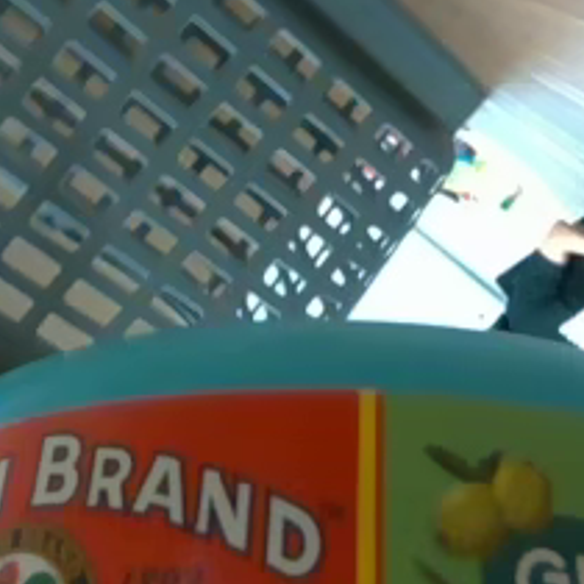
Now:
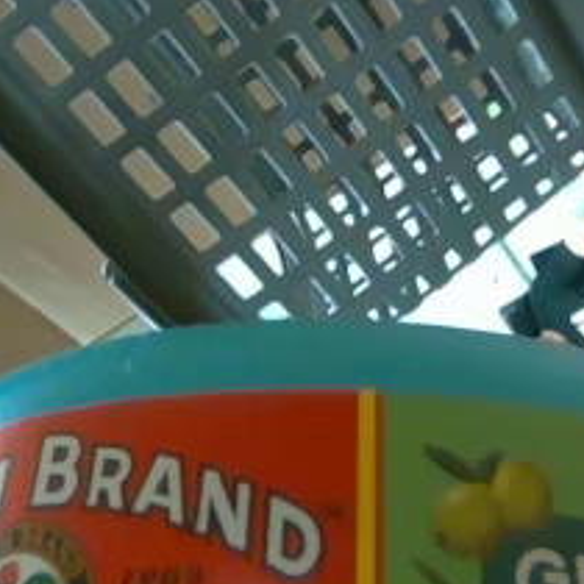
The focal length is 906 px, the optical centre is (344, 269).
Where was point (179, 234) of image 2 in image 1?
[48, 346]
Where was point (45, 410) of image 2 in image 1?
on the gripper
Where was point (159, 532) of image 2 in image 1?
on the gripper
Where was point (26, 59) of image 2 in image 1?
out of view
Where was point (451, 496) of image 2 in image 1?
on the gripper
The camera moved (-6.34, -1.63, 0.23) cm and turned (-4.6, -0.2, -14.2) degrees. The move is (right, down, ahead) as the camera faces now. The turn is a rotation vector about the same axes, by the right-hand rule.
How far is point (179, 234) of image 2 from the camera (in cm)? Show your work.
In image 1: (48, 346)
Lens distortion: small
With the camera's turn undone = (48, 346) rotated by (4.6, 0.2, 14.2) degrees = (51, 199)
Disparity in x = 51 - 179 = -128 px
Pixels from centre = 51 - 344 = -293 px
Depth = (focal length × move right - pixels from centre × move ahead) / disparity = (906 × (-6.34) - (-293) × 0.23) / (-128) = (-5744.04 - (-67.39)) / (-128) = -5676.65 / (-128) = 44.3 cm
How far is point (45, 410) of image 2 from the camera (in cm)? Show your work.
In image 1: it moves with the camera, so can't triangulate
Depth ≈ 5.4 cm
